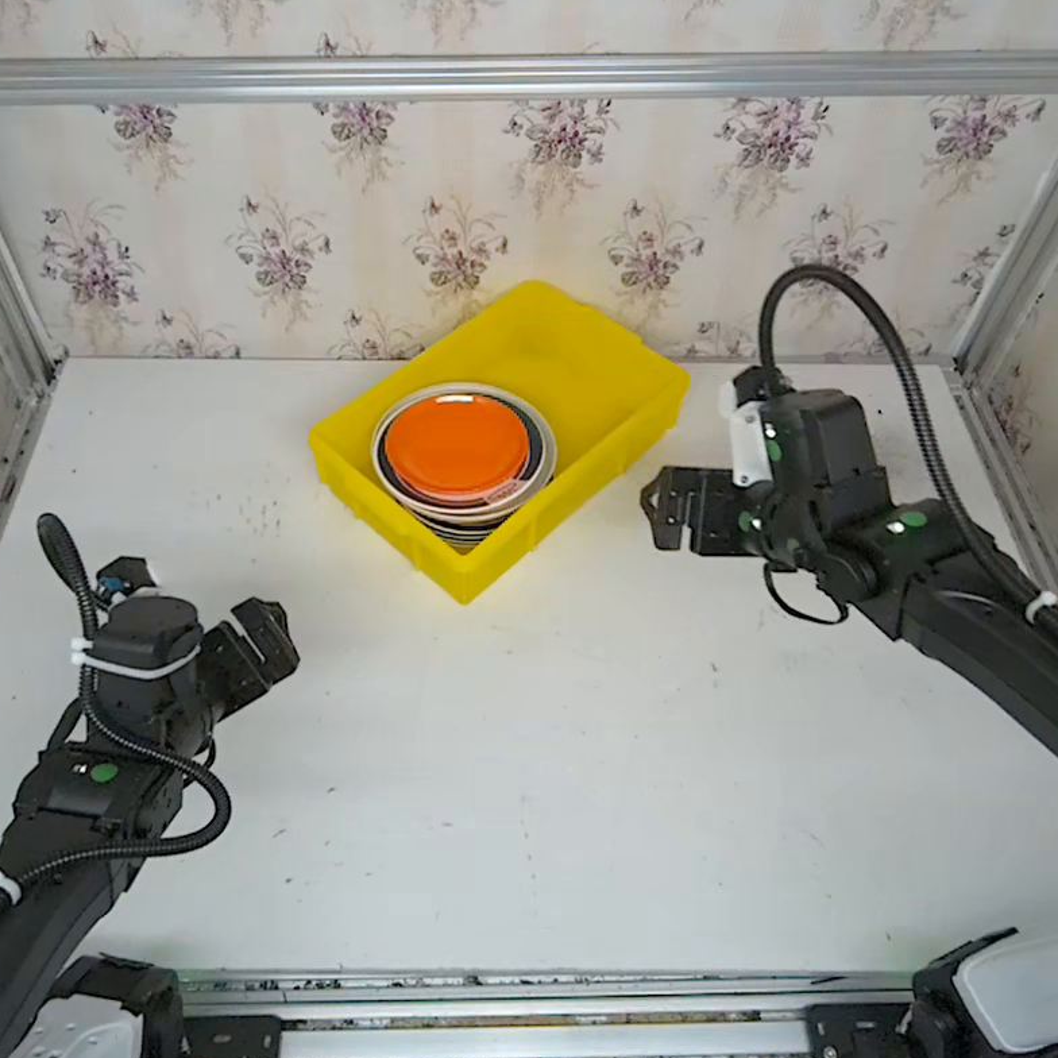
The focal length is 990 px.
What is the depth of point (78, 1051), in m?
0.582
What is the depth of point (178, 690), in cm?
64.6
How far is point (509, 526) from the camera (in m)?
0.969
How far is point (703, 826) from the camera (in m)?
0.873
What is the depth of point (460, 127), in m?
1.081
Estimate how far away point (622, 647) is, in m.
0.988
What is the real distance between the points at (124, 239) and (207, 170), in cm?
13.9
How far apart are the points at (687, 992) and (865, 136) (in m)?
0.874
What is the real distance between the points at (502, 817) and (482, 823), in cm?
1.9
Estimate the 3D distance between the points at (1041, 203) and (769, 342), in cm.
62.0
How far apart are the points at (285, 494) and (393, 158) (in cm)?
39.5
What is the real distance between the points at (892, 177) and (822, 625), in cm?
63.4
